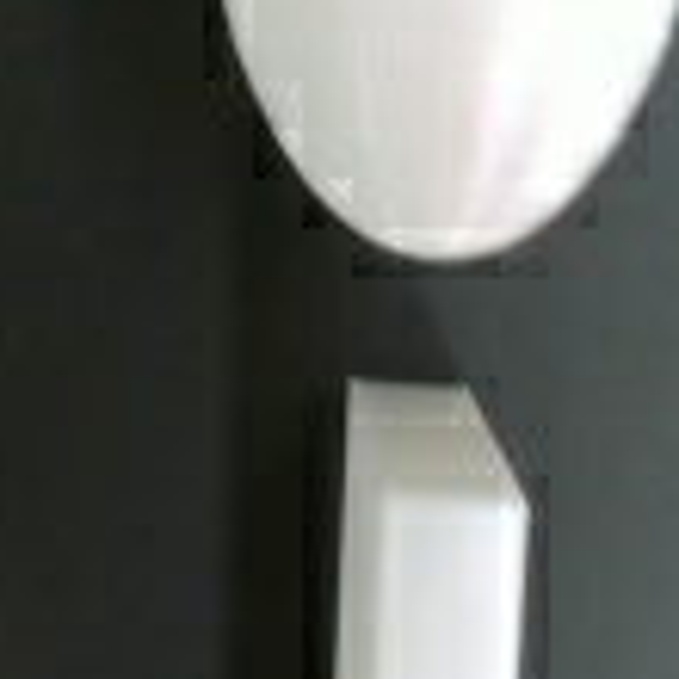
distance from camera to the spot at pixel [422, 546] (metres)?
Somewhere near 0.136 m.
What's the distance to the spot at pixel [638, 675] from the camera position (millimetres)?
About 180 mm.
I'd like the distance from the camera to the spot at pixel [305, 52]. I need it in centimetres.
Estimated at 11.5 cm.
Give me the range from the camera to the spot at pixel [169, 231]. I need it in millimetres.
Maybe 155 mm.
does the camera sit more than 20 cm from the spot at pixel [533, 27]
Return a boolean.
false
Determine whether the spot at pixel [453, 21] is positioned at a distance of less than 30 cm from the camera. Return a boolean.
true
